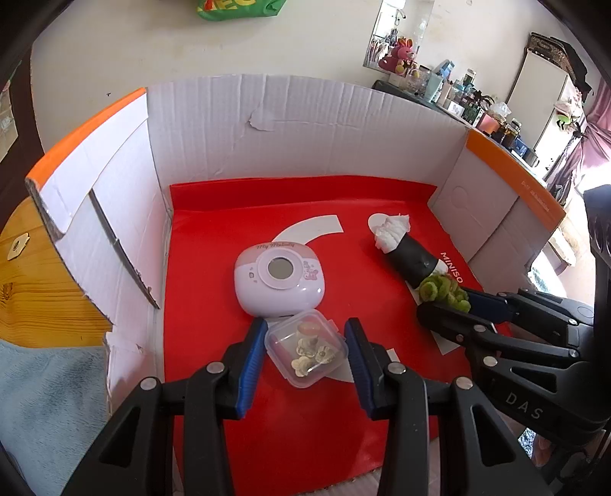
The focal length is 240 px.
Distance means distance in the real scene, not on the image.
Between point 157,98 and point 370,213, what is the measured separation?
0.643 feet

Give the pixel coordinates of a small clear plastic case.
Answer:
[305,347]

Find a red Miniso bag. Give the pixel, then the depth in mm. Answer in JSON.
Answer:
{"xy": [305, 438], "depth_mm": 93}

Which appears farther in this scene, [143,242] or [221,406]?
[143,242]

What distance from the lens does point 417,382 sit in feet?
0.22

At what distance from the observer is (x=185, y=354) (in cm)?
11.0

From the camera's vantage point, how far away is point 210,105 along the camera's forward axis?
115 mm

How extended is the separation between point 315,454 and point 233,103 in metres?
0.21

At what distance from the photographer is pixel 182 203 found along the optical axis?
161mm

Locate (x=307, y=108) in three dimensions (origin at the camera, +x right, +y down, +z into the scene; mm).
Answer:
(1, -109, 138)

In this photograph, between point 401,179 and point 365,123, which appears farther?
point 401,179

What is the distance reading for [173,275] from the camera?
138 mm

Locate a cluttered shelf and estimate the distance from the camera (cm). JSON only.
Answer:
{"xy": [477, 102], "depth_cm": 78.8}

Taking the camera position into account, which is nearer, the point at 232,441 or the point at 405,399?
the point at 405,399

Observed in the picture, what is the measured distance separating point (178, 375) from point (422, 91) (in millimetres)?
1285

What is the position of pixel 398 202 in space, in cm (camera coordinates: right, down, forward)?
(9.5, -6.5, 22.3)

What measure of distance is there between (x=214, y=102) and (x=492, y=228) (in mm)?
247

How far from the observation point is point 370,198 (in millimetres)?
214

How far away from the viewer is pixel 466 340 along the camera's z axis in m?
0.10

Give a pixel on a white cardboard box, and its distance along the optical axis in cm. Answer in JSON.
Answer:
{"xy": [267, 126], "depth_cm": 14.0}

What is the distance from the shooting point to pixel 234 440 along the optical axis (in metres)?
0.09
